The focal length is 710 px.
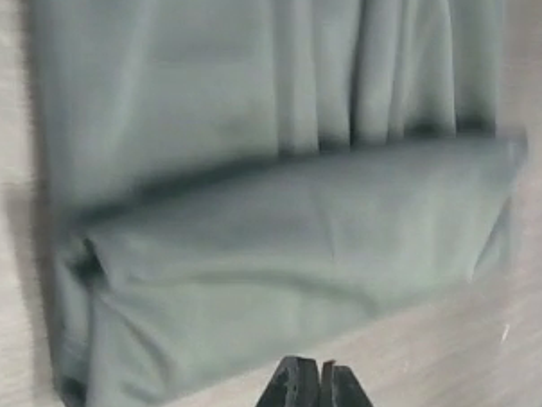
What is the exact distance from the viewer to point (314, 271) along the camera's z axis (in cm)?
28.2

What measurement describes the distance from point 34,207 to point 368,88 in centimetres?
14.2

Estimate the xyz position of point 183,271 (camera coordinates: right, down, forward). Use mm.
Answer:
(-28, 23, 232)

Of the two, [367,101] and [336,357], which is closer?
[367,101]

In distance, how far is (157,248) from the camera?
0.22 m

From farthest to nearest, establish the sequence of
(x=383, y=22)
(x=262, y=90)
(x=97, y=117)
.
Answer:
1. (x=383, y=22)
2. (x=262, y=90)
3. (x=97, y=117)

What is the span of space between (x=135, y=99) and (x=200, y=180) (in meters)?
0.04

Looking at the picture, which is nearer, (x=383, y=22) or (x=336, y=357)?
(x=383, y=22)

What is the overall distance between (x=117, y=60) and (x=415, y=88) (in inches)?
5.56

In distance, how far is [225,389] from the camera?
0.949ft

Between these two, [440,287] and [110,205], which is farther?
[440,287]

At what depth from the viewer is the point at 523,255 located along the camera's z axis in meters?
0.45

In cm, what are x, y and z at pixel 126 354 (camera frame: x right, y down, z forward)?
(-4.7, 4.9, 23.0)

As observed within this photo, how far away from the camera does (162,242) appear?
0.738ft

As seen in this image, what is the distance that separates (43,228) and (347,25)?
141 mm

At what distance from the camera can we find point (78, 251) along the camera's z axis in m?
0.22

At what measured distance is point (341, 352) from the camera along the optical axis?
33.8 centimetres

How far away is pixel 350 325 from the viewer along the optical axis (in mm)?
308

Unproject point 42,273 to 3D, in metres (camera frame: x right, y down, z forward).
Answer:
(-0.070, 0.022, 0.223)

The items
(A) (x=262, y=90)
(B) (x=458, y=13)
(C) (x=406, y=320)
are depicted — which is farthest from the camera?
(C) (x=406, y=320)

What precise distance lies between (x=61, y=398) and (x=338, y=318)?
0.12 meters

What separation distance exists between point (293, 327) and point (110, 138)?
0.353ft

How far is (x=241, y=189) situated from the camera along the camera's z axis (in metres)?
0.25
